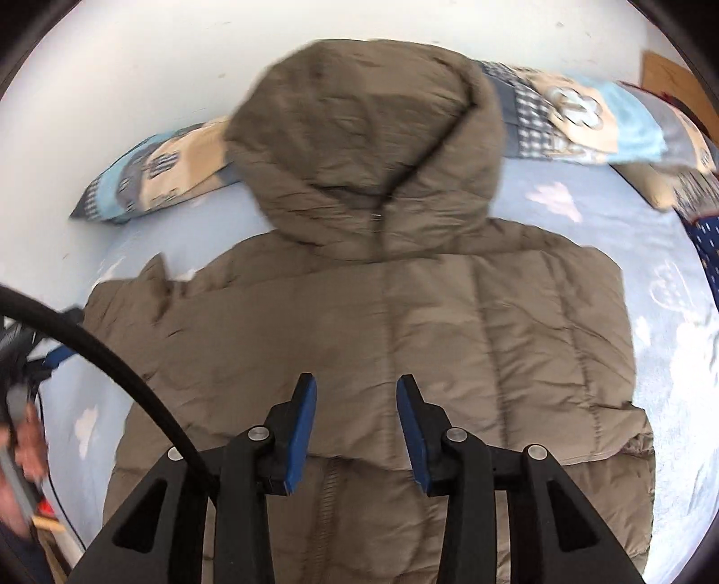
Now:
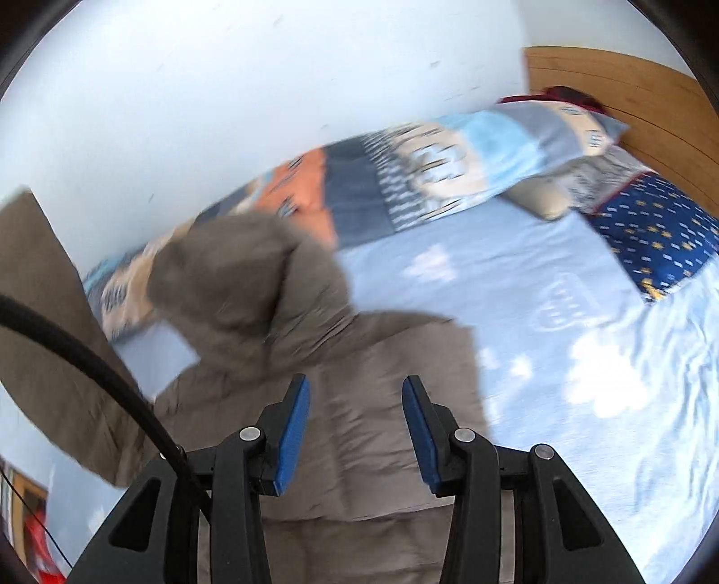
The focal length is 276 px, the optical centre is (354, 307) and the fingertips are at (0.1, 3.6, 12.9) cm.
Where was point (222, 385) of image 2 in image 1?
[304, 259]
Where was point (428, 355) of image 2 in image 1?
[594, 279]
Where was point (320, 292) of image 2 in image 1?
[475, 173]
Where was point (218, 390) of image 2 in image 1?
[296, 265]
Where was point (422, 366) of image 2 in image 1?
[590, 290]
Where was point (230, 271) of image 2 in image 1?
[385, 105]
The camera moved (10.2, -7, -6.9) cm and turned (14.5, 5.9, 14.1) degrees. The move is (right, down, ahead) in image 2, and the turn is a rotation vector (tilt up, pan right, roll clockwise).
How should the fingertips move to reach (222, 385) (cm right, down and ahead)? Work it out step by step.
Match in image 1: (304, 259)
Lens distortion: too large to triangulate
Estimated depth ≈ 31.0 cm
Right of the camera ≈ -16.7 cm
Down from the camera ≈ 9.8 cm
From the fingertips = (right, down, depth) − fingertips = (-16.7, 9.8, 31.0) − (0.1, 3.6, 12.9) = (-16.8, 6.2, 18.1) cm
Between the fingers? no
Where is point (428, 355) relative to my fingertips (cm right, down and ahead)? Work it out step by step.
Match in image 1: (594, 279)
Lens distortion: too large to triangulate
Estimated depth ≈ 25.2 cm
Right of the camera ≈ 7.0 cm
Down from the camera ≈ 4.5 cm
From the fingertips = (right, down, depth) − fingertips = (7.0, 4.5, 25.2) − (0.1, 3.6, 12.9) = (6.9, 0.9, 12.3) cm
Between the fingers? no
